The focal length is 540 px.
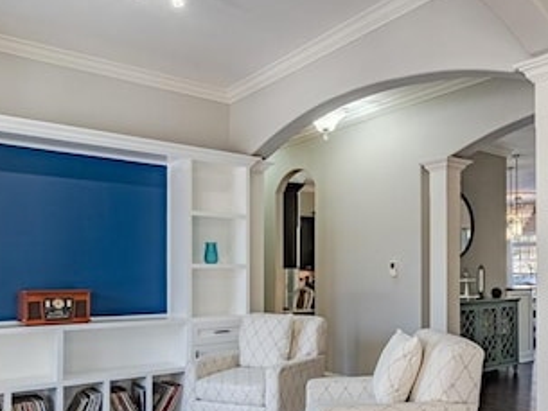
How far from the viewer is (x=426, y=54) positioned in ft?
10.9

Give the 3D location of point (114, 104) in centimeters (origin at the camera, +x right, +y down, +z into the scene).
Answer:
(-128, -80, 491)

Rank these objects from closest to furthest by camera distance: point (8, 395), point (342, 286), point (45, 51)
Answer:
point (8, 395) < point (45, 51) < point (342, 286)

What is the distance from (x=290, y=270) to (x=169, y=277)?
244 centimetres

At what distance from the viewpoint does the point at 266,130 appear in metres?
4.89

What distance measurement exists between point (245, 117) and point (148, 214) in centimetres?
125

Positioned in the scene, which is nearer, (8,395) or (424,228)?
(8,395)

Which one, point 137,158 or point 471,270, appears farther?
point 471,270

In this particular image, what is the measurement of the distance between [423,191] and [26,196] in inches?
128

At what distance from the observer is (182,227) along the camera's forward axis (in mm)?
4748

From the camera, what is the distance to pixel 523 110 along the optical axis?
13.4 ft

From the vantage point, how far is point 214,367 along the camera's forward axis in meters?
4.08

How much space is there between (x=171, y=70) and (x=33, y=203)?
1.57 m

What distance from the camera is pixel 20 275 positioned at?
429cm

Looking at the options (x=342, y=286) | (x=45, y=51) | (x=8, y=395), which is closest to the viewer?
(x=8, y=395)

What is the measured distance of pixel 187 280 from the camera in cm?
465

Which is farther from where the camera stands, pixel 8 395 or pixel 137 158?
pixel 137 158

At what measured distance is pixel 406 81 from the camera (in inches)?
141

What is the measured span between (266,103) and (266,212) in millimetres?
2239

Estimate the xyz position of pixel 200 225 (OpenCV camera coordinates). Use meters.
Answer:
(-0.63, 0.20, 5.03)

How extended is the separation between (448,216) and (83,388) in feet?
10.9

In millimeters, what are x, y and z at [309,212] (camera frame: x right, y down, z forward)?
(577, 131, 8207)

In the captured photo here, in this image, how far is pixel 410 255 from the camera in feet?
16.3
